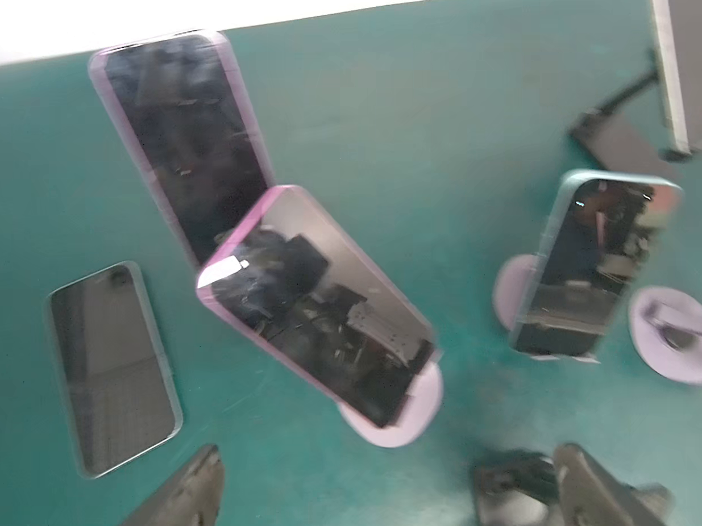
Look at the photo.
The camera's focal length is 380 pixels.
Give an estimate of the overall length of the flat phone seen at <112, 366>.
roughly 150 millimeters
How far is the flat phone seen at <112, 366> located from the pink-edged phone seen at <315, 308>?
roughly 211 millimeters
